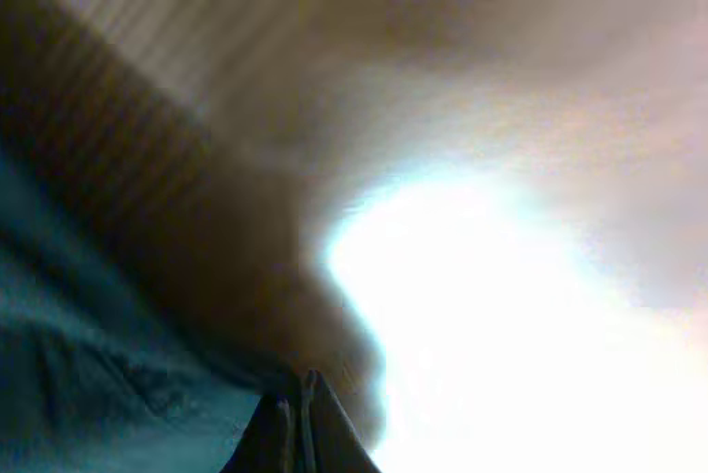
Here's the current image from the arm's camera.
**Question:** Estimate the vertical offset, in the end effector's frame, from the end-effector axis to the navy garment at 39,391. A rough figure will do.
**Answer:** 24mm down

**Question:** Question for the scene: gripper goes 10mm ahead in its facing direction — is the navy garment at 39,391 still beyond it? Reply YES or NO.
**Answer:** YES

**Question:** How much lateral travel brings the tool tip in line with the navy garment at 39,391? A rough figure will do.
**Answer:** 77mm to the left

